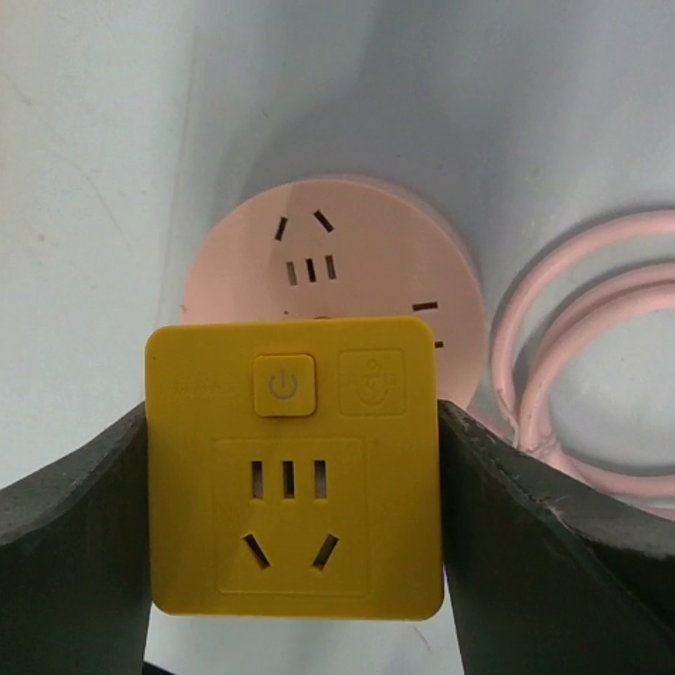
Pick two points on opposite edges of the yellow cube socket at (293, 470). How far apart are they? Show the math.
Real span ≈ 5.6 cm
Edge pixels: (289, 322), (297, 617)
Span in pixels = sqrt((297 - 289)^2 + (617 - 322)^2) = 295 px
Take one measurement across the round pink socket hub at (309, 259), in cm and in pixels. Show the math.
Real span ≈ 9.0 cm
Edge pixels: (212, 231), (484, 312)
Span in pixels = sqrt((484 - 212)^2 + (312 - 231)^2) = 284 px
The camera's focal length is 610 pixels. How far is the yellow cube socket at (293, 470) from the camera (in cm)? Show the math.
Distance from the camera = focal length * real span / span in pixels = 610 * 5.6 / 295 = 11.6 cm
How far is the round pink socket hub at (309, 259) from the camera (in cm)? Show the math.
Distance from the camera = focal length * real span / span in pixels = 610 * 9.0 / 284 = 19.3 cm
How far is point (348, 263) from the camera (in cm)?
18.9
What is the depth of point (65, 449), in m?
0.274
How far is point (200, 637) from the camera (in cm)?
29.1
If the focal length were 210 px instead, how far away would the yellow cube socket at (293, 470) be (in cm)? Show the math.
Distance from the camera = focal length * real span / span in pixels = 210 * 5.6 / 295 = 4.0 cm
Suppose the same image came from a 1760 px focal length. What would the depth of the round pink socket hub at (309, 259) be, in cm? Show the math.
Distance from the camera = focal length * real span / span in pixels = 1760 * 9.0 / 284 = 55.8 cm
